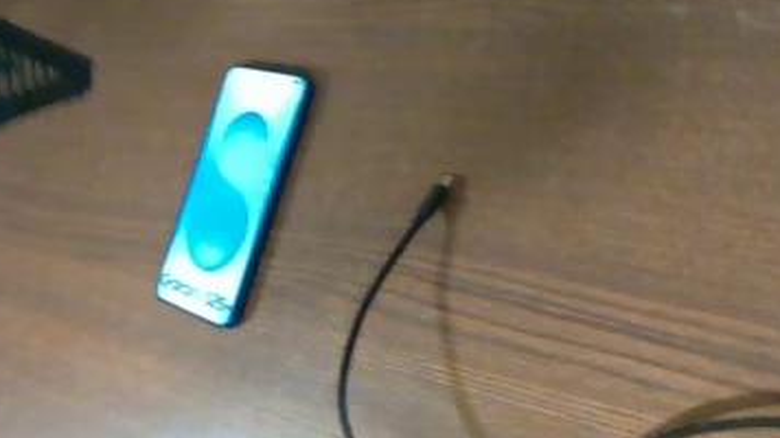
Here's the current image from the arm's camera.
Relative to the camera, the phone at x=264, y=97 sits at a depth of 0.444 metres.
